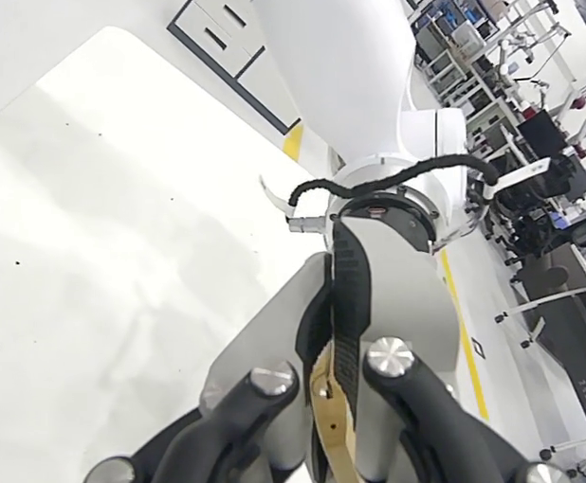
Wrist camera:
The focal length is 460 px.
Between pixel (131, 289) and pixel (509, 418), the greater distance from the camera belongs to pixel (509, 418).
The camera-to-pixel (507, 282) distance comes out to 4.0 m.
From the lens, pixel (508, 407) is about 2.5 m away.
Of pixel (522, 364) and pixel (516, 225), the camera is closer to pixel (522, 364).
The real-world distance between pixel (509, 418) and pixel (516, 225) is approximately 2.7 m.
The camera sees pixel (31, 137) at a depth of 0.4 m.
